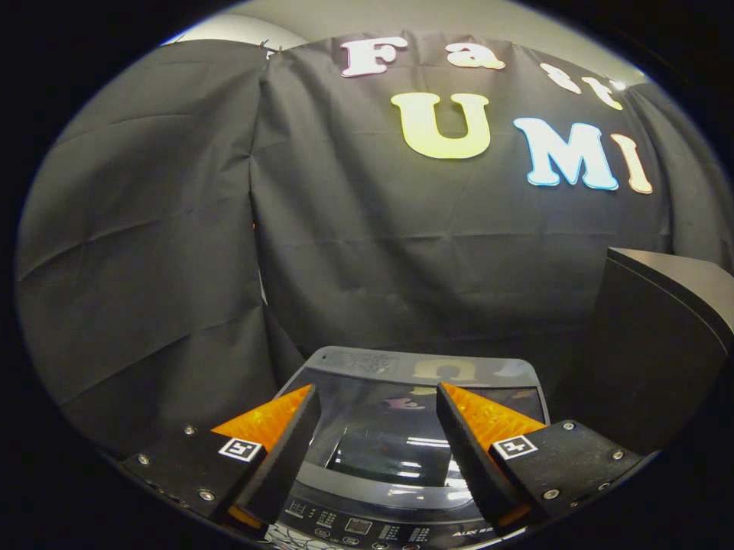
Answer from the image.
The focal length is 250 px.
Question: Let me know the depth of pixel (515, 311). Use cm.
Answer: 70.2 cm

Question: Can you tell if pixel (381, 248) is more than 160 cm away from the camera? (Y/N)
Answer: N

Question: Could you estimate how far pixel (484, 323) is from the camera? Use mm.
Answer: 738 mm

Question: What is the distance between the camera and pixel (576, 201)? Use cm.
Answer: 55.7 cm

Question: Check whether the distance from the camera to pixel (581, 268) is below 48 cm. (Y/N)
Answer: N

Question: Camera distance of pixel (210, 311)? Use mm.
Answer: 577 mm

